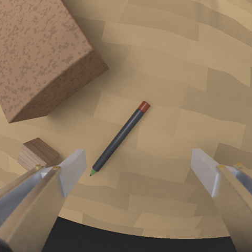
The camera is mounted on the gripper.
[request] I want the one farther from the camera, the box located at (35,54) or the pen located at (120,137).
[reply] the pen
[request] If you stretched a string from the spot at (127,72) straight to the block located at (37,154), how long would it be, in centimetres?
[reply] roughly 14.8 centimetres
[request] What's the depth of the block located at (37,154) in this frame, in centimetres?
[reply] roughly 16.8 centimetres
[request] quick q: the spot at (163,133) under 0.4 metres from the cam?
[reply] yes
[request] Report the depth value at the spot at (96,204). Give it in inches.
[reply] roughly 8.4 inches
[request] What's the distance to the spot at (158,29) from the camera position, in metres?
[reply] roughly 0.171 metres
